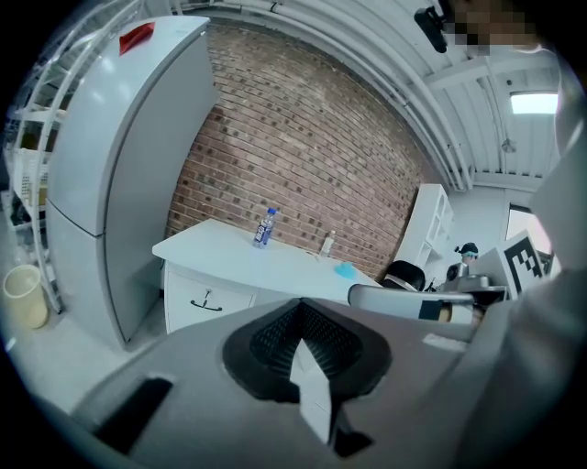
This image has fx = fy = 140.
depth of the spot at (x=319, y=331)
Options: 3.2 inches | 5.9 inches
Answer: 3.2 inches
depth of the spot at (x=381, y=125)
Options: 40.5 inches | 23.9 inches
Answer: 40.5 inches
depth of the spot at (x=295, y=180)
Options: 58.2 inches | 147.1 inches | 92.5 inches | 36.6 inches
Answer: 36.6 inches
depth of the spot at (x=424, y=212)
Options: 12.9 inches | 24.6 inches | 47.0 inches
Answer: 47.0 inches
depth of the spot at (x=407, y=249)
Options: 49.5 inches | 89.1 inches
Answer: 49.5 inches
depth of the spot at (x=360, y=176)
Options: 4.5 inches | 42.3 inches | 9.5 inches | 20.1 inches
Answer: 42.3 inches
